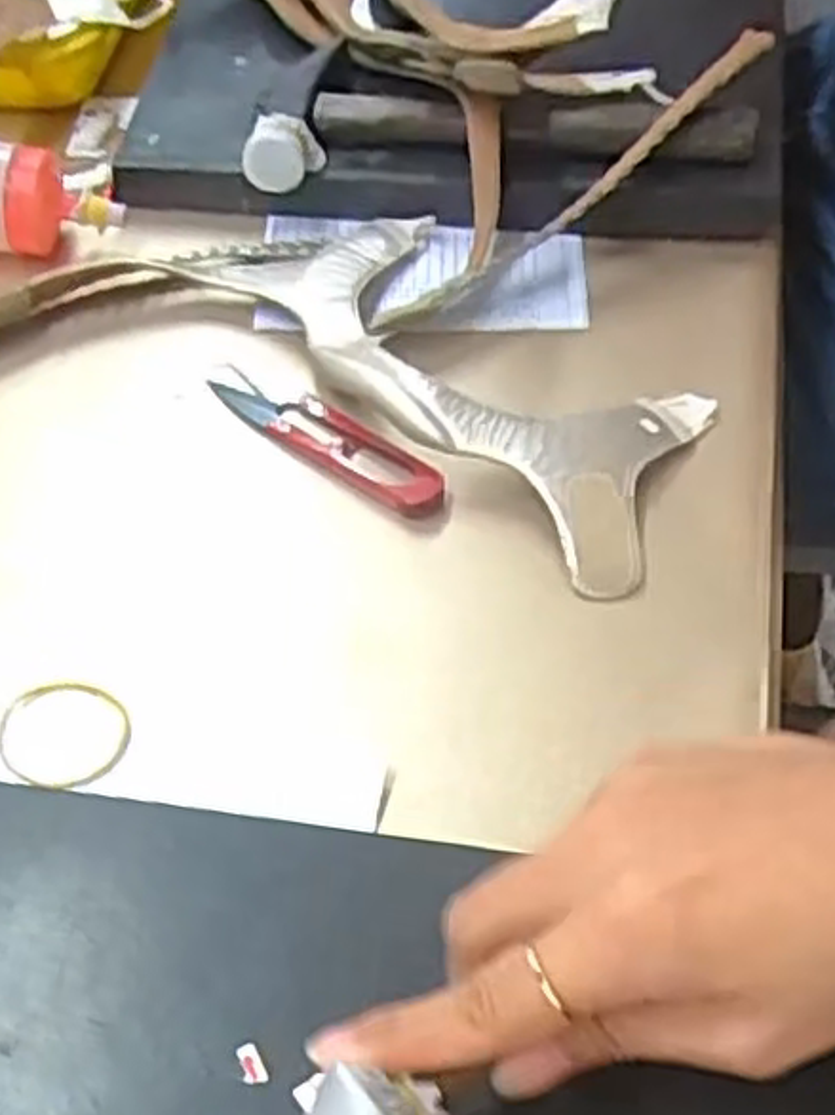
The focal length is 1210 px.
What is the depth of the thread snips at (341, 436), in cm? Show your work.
Edges: (208, 378), (441, 512)
Physical size ≈ 10.8 cm
Size in pixels = √((441 − 208)² + (512 − 378)²) = 269 px
Distance = focal length × physical size / size in pixels = 1210 × 10.8 / 269 = 48.6 cm
